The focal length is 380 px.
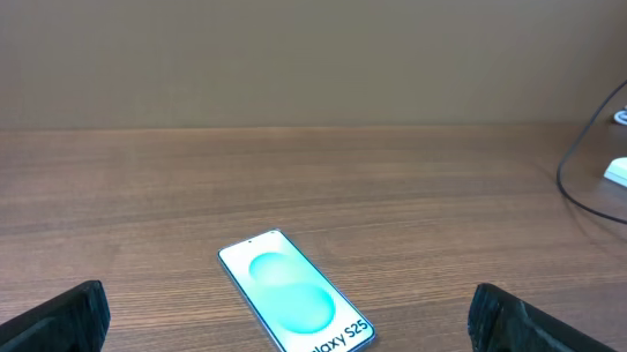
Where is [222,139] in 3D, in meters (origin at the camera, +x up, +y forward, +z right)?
(0.056, 0.563, -0.139)

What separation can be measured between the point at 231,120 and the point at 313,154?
0.156 m

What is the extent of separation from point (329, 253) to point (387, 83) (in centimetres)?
36.3

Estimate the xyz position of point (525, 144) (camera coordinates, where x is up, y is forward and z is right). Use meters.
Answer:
(0.052, 0.632, 0.350)

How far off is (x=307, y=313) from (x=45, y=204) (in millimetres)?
310

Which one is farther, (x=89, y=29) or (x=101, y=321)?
(x=89, y=29)

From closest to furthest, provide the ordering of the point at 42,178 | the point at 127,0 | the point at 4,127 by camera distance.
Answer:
the point at 42,178 < the point at 127,0 < the point at 4,127

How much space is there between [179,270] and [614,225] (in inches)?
18.96

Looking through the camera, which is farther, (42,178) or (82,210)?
(42,178)

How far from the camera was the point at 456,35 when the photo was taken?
606 mm

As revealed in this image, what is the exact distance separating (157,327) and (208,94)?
0.381m

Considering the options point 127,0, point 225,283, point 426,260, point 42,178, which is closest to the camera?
point 225,283

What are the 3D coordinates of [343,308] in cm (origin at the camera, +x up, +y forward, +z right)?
(-10.5, 30.0, 2.3)

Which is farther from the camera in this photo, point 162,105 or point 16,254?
point 162,105

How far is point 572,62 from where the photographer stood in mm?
681

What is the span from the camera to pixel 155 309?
0.947 ft

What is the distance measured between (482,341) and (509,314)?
1.5cm

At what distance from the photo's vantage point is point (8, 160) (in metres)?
0.458

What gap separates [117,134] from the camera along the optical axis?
54.7 centimetres

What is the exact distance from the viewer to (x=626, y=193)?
51.8 centimetres

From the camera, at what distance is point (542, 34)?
0.638 meters

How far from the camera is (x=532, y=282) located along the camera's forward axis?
13.97 inches

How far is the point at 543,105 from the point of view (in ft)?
2.359
